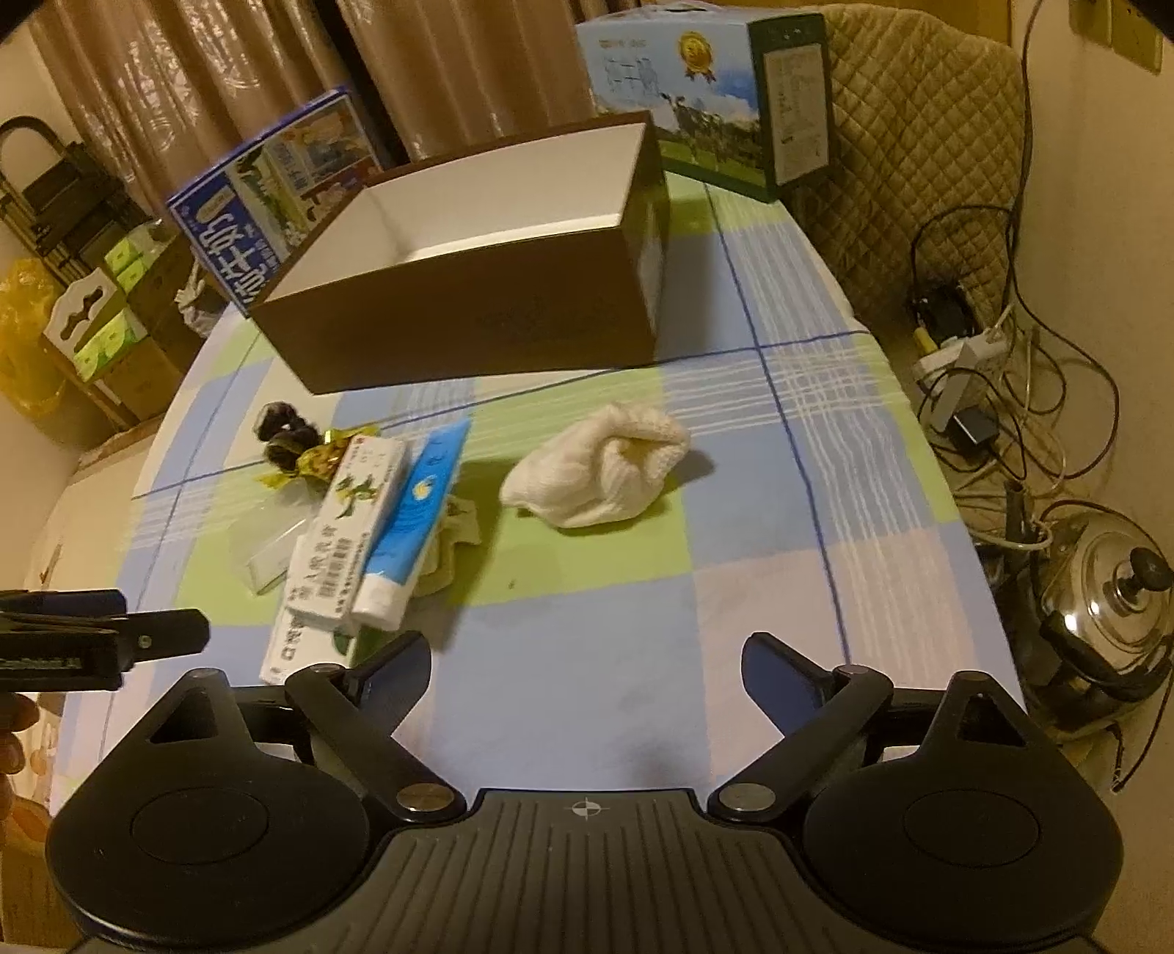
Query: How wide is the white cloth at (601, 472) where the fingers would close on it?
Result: 2.5 in.
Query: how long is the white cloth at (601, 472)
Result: 3.8 in.
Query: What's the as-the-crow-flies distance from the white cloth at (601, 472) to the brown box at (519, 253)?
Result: 6.0 in.
